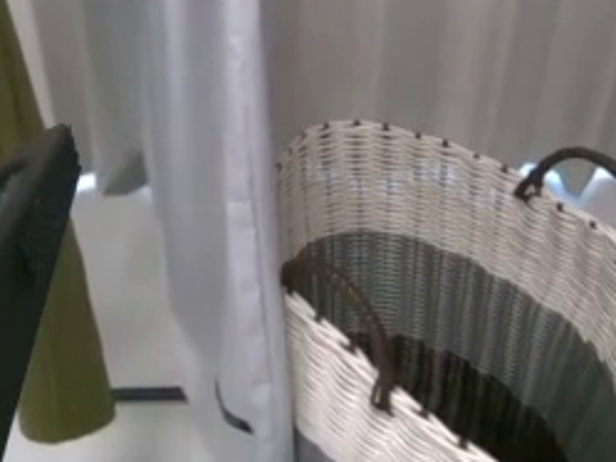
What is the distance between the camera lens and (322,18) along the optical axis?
1.34 metres

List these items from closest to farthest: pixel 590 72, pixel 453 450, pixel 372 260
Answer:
pixel 453 450 → pixel 372 260 → pixel 590 72

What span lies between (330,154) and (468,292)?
0.24m

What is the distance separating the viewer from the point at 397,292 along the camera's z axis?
40.08 inches

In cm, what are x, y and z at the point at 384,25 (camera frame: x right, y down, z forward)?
(13.4, -35.5, 135.7)

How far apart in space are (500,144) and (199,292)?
101.8 cm

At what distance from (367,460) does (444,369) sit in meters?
0.38

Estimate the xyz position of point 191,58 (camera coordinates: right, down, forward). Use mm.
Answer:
(-74, -112, 508)

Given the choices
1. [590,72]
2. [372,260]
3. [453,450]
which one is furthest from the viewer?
[590,72]

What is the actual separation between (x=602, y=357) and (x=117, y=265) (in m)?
0.80

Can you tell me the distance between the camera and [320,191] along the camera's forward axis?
950mm

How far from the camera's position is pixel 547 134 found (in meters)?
1.54

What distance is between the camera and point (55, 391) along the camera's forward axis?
72.0 cm

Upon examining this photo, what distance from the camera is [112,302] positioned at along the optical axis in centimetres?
127.5

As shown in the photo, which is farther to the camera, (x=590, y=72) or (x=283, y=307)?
(x=590, y=72)

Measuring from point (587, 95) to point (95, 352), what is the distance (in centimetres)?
110.3

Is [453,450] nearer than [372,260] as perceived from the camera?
Yes

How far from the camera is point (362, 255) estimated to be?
1.00 m

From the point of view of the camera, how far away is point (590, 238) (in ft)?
2.71

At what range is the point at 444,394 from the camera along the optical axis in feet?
3.35

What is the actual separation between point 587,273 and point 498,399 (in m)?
0.23

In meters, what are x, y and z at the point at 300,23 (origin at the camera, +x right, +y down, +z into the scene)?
(-0.011, -0.355, 1.341)
